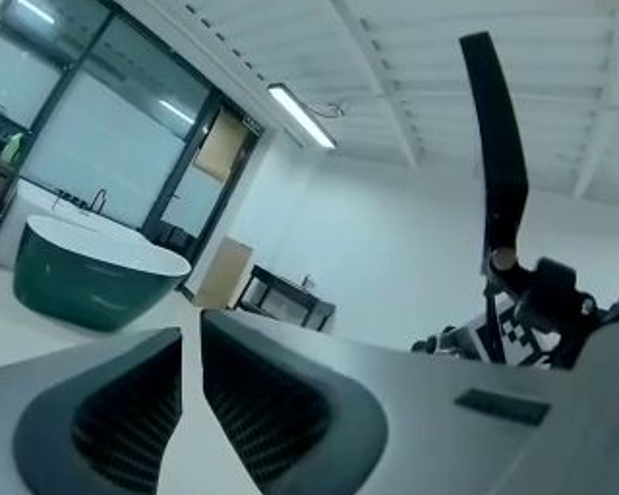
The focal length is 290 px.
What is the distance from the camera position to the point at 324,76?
9.114 feet

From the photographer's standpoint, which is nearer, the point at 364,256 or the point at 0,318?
the point at 0,318

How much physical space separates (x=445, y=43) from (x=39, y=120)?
11.483 feet

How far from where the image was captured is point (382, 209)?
3.75 metres

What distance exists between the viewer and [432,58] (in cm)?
211.8

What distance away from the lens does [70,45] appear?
1.65 m

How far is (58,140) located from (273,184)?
9.394 feet

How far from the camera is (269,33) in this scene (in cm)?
231.0

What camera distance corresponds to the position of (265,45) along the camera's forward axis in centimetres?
250.1

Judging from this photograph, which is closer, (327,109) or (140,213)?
(140,213)

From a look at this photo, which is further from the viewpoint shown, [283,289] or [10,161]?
[283,289]

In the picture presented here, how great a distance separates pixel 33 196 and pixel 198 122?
84.70 inches

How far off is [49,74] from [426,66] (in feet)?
11.18

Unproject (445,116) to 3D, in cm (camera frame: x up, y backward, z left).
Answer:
(118.9, -281.5, -141.9)

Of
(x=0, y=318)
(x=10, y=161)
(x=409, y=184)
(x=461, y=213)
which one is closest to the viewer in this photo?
(x=0, y=318)

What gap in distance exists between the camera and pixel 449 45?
1.92 meters

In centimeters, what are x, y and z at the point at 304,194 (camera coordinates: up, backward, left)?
(75.8, -429.9, 5.2)

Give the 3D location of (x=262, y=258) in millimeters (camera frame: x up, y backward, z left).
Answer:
(-163, -4246, 659)

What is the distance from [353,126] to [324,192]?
101.4 cm

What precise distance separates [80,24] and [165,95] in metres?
1.24

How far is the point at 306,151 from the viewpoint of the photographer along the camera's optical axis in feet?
14.24

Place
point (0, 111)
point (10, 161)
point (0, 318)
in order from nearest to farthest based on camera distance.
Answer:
point (0, 318) → point (10, 161) → point (0, 111)

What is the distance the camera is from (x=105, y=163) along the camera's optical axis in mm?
2417
